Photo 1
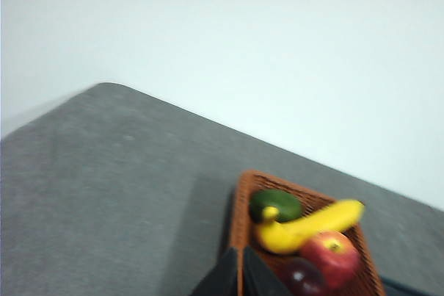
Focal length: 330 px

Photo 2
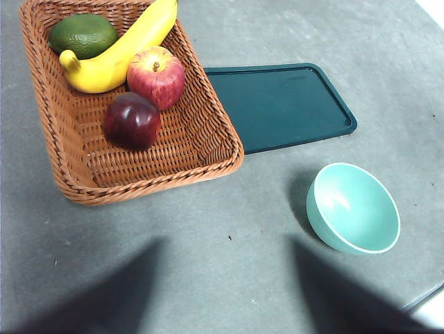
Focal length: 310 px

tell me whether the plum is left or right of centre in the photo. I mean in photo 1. right
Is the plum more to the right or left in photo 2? left
